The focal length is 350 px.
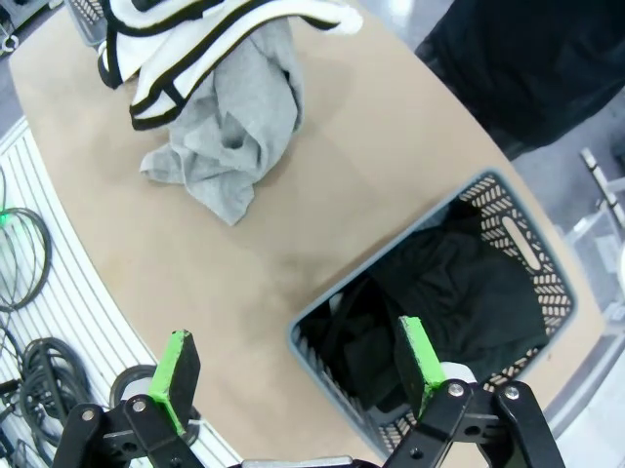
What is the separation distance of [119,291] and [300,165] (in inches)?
12.29

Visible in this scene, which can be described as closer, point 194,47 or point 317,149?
point 194,47

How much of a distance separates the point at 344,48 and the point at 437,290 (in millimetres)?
403

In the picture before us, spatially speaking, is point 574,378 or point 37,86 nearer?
point 37,86

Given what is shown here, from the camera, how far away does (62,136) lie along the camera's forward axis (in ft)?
1.543

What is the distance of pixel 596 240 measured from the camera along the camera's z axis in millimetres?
1394

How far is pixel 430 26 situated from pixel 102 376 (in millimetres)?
1952

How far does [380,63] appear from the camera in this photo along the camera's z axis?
0.507 metres

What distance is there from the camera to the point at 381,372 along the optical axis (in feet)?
1.148

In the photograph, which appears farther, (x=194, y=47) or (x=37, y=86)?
(x=37, y=86)

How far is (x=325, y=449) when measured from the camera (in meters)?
0.437

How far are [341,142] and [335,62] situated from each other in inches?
5.50

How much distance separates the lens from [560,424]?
1.282 meters

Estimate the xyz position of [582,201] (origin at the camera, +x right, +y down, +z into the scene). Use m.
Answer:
(1.402, -0.216, 1.452)

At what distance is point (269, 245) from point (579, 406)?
1825 millimetres

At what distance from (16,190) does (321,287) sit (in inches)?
28.32

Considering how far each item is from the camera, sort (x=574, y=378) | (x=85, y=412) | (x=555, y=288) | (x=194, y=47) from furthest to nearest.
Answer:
1. (x=574, y=378)
2. (x=555, y=288)
3. (x=194, y=47)
4. (x=85, y=412)

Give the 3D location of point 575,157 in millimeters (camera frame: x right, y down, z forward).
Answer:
(1404, -457, 1481)

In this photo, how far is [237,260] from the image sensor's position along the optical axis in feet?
1.516

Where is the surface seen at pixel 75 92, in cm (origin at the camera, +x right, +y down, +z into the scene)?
(-41.3, -26.3, 48.0)

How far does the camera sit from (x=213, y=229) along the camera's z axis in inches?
18.33

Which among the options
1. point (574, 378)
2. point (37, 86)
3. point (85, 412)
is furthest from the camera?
point (574, 378)

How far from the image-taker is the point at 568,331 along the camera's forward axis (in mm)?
472
